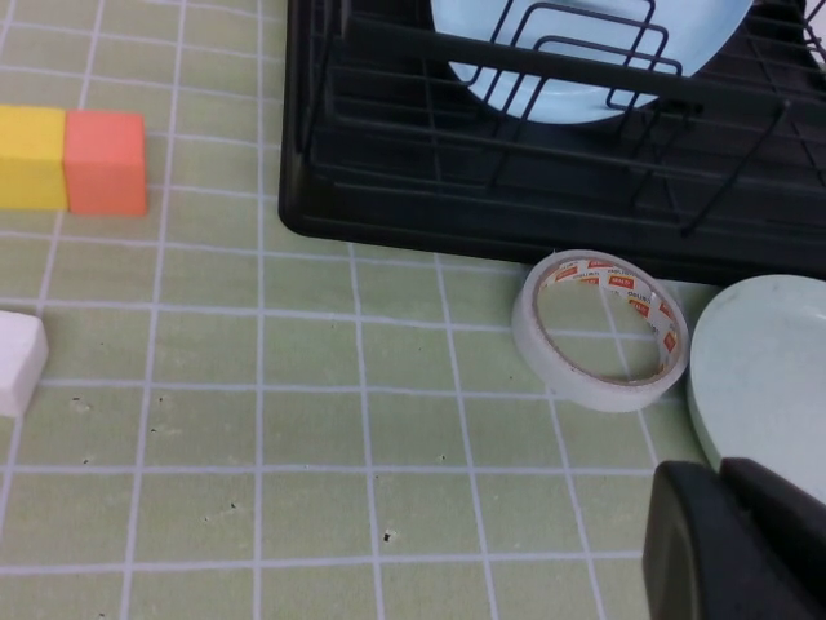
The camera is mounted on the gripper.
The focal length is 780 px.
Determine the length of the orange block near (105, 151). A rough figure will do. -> 5 centimeters
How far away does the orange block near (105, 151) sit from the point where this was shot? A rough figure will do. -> 39 centimeters
